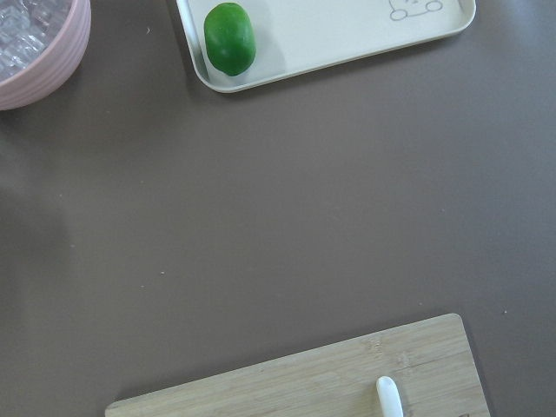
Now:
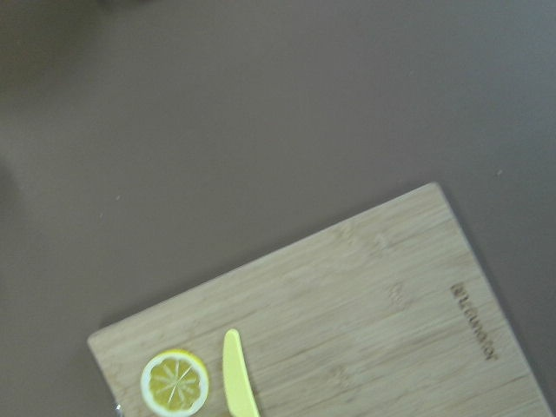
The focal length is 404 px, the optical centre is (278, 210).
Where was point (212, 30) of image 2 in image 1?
[282, 144]
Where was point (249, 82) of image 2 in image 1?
[306, 193]
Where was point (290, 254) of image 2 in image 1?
[319, 358]
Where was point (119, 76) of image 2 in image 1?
[191, 165]
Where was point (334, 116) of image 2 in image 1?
[375, 238]
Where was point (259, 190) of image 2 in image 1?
[298, 291]
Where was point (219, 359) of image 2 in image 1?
out of view
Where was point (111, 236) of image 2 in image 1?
[150, 309]
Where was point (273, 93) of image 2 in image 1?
[325, 207]
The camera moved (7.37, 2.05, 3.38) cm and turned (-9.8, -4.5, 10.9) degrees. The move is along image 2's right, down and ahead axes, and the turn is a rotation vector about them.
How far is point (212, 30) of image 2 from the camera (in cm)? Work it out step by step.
Same point in image 1: (282, 144)
Lens distortion: small
Without the rotation = (282, 144) rotated by (9.8, 4.5, -10.9) degrees = (295, 68)
Shift in x = 295 - 212 = 83 px
Pixels from centre = 295 - 278 = 17 px
Depth = (focal length · move right - pixels from centre · move ahead) / shift = (404 · 7.37 - 17 · 3.38) / 83 = (2977.48 - 57.46) / 83 = 2920.02 / 83 = 35.2 cm
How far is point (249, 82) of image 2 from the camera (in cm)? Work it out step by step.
Same point in image 1: (306, 193)
Lens distortion: small
Without the rotation = (306, 193) rotated by (9.8, 4.5, -10.9) degrees = (328, 114)
Shift in x = 328 - 249 = 79 px
Pixels from centre = 328 - 278 = 50 px
Depth = (focal length · move right - pixels from centre · move ahead) / shift = (404 · 7.37 - 50 · 3.38) / 79 = (2977.48 - 169) / 79 = 2808.48 / 79 = 35.6 cm
